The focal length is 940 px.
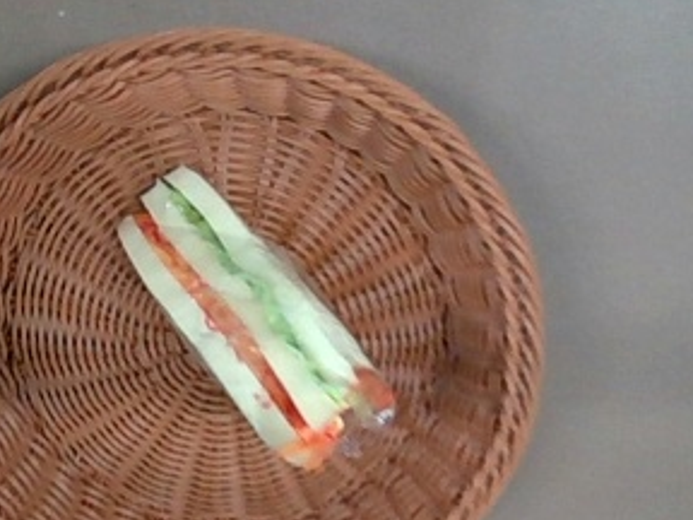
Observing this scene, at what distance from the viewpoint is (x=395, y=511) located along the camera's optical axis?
46.2 cm

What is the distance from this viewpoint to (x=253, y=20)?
1.421 feet

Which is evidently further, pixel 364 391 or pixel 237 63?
pixel 237 63

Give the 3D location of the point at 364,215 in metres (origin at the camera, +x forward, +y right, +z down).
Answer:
(0.443, 0.007, -0.020)

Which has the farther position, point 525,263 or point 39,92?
point 525,263

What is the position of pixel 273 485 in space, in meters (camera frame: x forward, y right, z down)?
(0.473, -0.038, 0.116)

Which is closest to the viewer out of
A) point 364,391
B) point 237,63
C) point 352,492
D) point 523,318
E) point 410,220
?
point 364,391

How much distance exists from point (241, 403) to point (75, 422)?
0.146 meters

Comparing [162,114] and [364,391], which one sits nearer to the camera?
[364,391]

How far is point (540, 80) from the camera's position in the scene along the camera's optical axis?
0.448 meters

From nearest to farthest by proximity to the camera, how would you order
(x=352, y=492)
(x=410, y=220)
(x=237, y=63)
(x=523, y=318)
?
(x=237, y=63) → (x=523, y=318) → (x=410, y=220) → (x=352, y=492)

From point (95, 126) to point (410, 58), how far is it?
14.6 centimetres

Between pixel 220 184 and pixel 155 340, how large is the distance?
84mm

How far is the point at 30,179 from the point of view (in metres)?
0.419

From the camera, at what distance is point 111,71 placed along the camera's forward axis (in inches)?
15.05

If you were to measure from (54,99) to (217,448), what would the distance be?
0.628ft

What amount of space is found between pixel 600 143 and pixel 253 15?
17.1cm

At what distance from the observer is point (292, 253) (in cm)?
44.2

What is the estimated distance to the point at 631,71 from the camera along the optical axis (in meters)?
0.450

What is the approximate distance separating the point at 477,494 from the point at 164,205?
0.198 m

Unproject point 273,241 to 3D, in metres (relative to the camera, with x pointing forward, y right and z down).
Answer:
(0.440, -0.035, -0.008)

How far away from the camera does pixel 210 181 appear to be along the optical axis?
43.7 centimetres

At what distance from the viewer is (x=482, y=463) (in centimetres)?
43.7
